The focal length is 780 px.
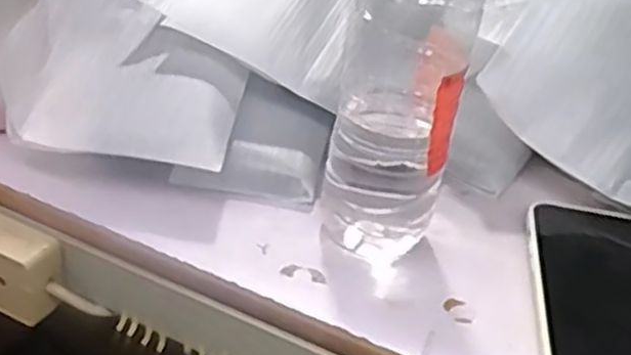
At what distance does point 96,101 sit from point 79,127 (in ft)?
0.097

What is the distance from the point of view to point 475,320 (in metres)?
0.422

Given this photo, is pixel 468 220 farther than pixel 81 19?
No

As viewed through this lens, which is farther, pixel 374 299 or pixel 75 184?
pixel 75 184

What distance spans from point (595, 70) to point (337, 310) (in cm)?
23.2

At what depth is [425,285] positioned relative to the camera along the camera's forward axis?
0.442m

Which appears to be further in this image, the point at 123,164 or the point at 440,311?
the point at 123,164

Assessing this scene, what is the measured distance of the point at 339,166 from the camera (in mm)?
453

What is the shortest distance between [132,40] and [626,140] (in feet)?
1.117

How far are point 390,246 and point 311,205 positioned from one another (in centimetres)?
5.7

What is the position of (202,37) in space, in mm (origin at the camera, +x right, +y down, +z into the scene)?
(-77, -96, 525)

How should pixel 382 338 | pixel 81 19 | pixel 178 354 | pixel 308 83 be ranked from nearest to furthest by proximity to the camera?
1. pixel 382 338
2. pixel 308 83
3. pixel 81 19
4. pixel 178 354

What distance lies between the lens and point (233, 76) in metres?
0.536

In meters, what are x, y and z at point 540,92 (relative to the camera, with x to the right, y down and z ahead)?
(0.140, -0.053, 0.504)

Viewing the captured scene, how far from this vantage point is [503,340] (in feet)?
1.354

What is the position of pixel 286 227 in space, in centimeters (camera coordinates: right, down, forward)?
(-1.8, 3.1, 47.3)

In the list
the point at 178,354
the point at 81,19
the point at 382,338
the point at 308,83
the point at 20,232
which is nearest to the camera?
the point at 382,338

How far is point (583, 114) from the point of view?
504 millimetres

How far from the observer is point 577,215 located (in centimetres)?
49.6

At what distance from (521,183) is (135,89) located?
0.265 meters

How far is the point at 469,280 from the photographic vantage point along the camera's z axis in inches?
17.65

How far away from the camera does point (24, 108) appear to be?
490mm

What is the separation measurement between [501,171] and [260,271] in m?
0.193
